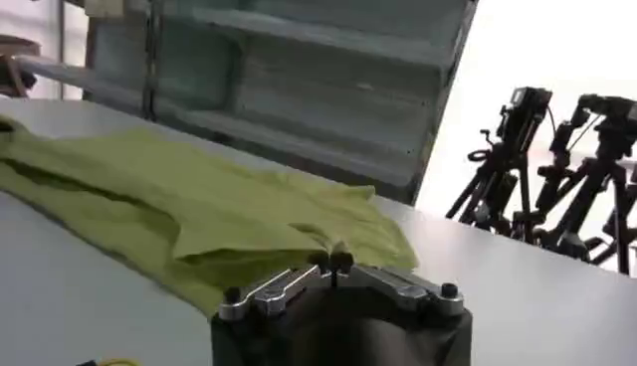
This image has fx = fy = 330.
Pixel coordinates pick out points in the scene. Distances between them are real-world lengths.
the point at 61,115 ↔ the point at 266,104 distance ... 94.8 cm.
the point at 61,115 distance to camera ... 60.3 cm.
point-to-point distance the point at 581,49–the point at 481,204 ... 78.7 cm.
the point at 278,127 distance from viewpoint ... 127.5 cm.
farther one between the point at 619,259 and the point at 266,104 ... The point at 266,104.
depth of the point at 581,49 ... 123.1 cm.
